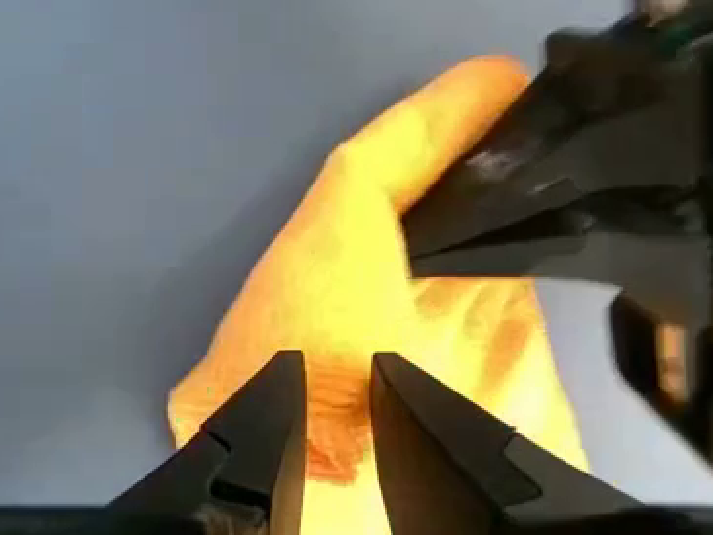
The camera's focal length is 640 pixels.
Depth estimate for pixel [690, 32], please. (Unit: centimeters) 15.7
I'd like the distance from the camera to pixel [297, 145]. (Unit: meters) 0.161
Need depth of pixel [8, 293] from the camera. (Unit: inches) 3.8
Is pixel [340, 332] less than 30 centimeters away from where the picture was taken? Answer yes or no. yes
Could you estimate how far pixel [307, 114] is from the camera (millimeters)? 165
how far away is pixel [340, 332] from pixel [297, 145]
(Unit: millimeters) 54
